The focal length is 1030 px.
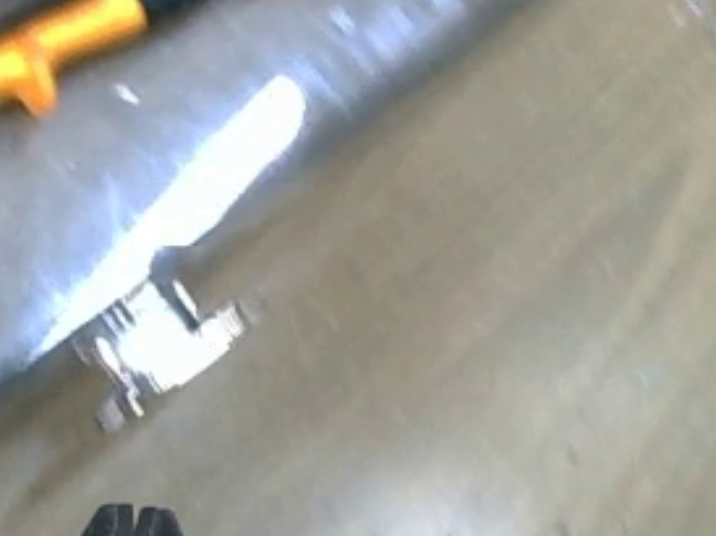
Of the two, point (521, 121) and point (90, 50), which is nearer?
point (90, 50)

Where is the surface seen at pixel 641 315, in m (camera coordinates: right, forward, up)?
(0.069, 0.270, -0.013)

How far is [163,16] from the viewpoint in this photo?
0.789 ft

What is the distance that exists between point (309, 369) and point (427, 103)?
0.074m

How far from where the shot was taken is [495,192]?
10.36 inches

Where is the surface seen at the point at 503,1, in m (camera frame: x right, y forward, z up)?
(0.035, 0.279, 0.066)

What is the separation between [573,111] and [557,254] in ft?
0.127

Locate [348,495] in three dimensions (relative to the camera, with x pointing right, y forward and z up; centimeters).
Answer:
(-0.2, 22.8, -5.1)

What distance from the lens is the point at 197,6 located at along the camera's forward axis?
0.245 m

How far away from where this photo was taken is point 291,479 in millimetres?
224

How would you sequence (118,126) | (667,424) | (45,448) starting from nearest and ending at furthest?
(45,448) < (118,126) < (667,424)

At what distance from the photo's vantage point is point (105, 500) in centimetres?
20.6

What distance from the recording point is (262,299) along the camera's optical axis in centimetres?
23.2

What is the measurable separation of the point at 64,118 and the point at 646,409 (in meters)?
0.156

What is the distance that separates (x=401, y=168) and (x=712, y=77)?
0.097 meters

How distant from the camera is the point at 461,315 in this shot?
25.1cm

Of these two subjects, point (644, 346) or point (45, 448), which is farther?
point (644, 346)

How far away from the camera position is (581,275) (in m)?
0.266

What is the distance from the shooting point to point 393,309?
0.244 metres

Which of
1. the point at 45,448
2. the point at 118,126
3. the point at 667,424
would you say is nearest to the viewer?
the point at 45,448

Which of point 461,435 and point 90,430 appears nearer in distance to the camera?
point 90,430

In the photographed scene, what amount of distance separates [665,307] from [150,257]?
0.132 m

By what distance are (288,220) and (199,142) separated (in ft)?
0.089
